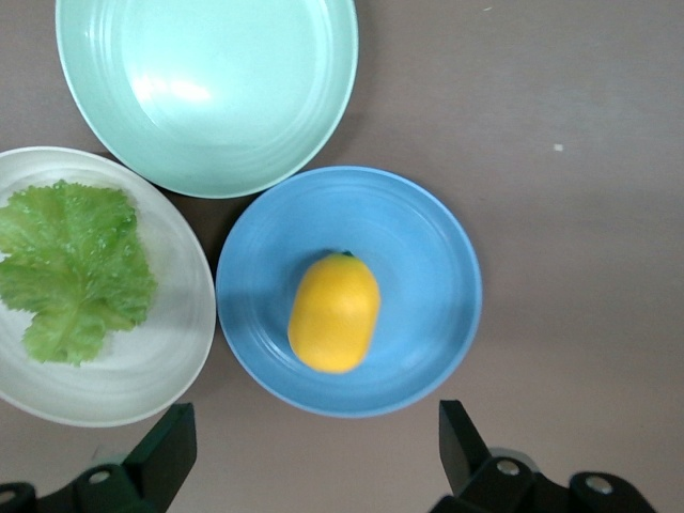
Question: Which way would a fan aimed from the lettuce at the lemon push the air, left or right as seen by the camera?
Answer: right

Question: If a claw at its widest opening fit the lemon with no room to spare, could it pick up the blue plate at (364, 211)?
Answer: no

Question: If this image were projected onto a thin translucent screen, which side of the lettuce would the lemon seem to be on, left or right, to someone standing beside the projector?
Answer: right

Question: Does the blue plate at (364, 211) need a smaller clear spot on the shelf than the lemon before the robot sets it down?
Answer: no

